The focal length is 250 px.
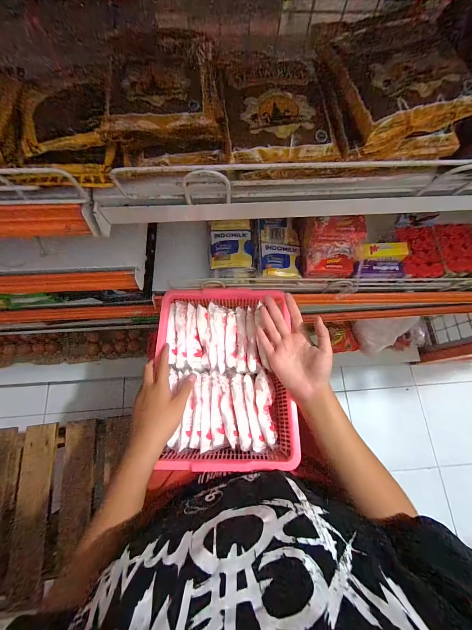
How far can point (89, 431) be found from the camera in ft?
2.041

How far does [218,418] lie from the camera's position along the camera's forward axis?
40.6cm

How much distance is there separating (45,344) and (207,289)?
84.6 centimetres

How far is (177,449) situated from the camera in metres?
0.381

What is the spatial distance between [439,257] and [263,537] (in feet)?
1.717

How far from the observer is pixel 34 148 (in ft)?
0.741

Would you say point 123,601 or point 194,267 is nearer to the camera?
point 123,601

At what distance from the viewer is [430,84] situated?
202mm

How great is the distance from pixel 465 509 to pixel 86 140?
64.06 inches

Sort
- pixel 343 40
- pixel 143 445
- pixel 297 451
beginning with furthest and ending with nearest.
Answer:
pixel 297 451
pixel 143 445
pixel 343 40

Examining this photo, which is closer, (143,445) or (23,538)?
(143,445)

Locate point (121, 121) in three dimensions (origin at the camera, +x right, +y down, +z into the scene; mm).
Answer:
(-96, -162, 213)

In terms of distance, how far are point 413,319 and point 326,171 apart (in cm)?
76.4

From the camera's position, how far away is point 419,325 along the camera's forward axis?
1.022 m

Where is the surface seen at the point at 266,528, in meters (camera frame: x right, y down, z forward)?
(0.029, 0.204, 0.242)

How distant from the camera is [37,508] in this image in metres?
0.581

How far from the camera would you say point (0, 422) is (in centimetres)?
110.4

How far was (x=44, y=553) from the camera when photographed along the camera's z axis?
1.813 ft

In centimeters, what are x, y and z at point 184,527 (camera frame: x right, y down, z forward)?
(-5.4, 22.2, 26.6)

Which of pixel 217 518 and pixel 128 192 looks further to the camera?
pixel 217 518

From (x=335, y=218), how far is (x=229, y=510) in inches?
16.56

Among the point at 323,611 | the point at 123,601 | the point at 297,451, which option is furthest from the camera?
the point at 297,451

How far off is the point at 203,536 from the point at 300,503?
4.09 inches
